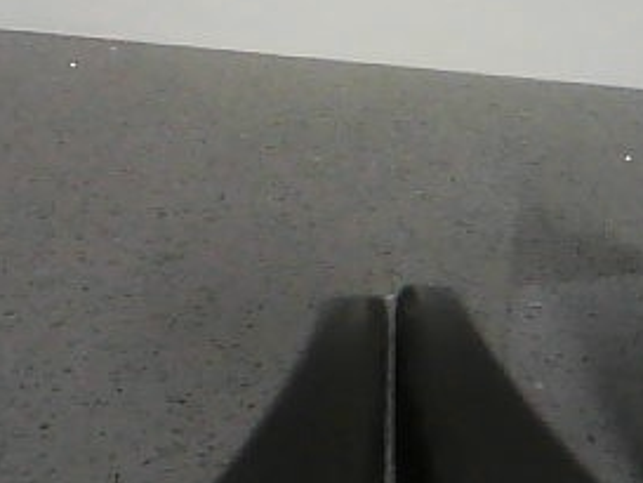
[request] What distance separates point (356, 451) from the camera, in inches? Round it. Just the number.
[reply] 3
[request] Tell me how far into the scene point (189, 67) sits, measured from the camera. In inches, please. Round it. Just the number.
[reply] 25
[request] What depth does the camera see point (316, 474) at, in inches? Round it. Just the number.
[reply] 3
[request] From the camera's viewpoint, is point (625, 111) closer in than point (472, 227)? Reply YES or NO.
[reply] NO
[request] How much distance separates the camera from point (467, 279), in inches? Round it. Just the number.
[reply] 17
